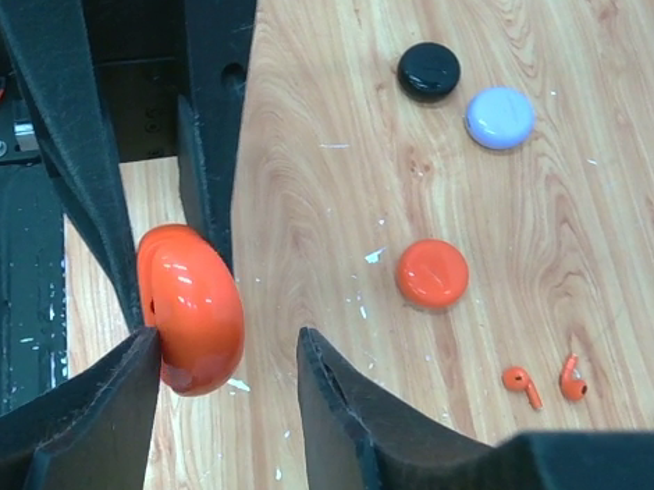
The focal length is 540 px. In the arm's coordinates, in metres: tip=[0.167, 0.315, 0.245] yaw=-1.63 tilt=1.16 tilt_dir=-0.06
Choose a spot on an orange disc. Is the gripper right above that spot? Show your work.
Orange disc: at (433, 270)
Spot straight below the gripper: (234, 397)
Error right in the picture ≈ 0.135 m
Error up in the picture ≈ 0.085 m
Picture right, in the arm's axes = (cos(yaw), sin(yaw)) = (cos(-1.63), sin(-1.63)) = (-0.059, -0.998)
Picture up, in the arm's axes = (-sin(yaw), cos(yaw)) = (0.998, -0.059)
Move = error right × picture right + error up × picture up = 0.135 × (-0.059, -0.998) + 0.085 × (0.998, -0.059) = (0.077, -0.140) m
Target = tip + move = (0.167, 0.315) + (0.077, -0.140) = (0.244, 0.175) m
Distance to move = √(0.077² + (-0.140)²) = 0.160 m
Lined up (within 0.02 m)? 0.160 ≥ 0.02, so no
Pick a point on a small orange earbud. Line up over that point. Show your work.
Small orange earbud: at (516, 379)
Spot straight below the gripper: (234, 397)
Error right in the picture ≈ 0.192 m
Error up in the picture ≈ 0.012 m
Picture right, in the arm's axes = (cos(yaw), sin(yaw)) = (cos(-1.63), sin(-1.63)) = (-0.059, -0.998)
Picture up, in the arm's axes = (-sin(yaw), cos(yaw)) = (0.998, -0.059)
Move = error right × picture right + error up × picture up = 0.192 × (-0.059, -0.998) + 0.012 × (0.998, -0.059) = (0.001, -0.192) m
Target = tip + move = (0.167, 0.315) + (0.001, -0.192) = (0.168, 0.123) m
Distance to move = √(0.001² + (-0.192)²) = 0.192 m
Already lined up (within 0.02 m)? 0.192 ≥ 0.02, so no
